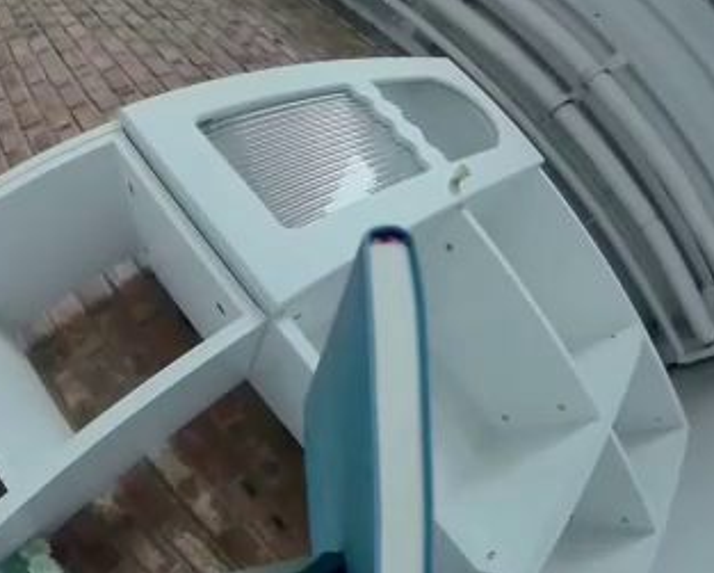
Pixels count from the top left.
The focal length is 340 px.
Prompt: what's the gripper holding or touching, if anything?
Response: a blue hardcover book

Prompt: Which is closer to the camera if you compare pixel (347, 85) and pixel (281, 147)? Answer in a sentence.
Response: Of pixel (347, 85) and pixel (281, 147), the lower depth value goes to pixel (281, 147).

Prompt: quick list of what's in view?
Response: book, white shelving unit, brick surface, pipes

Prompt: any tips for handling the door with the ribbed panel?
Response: Pull it gently by the small knob and avoid pressing on the ribbed panel, since it could be glass.

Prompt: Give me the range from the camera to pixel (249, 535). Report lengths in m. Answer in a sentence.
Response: Along the camera's viewing axis, pixel (249, 535) is 0.435 metres out.

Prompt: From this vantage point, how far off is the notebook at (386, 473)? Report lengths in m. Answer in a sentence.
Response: The distance between the camera and the notebook at (386, 473) comes out to 0.067 metres.

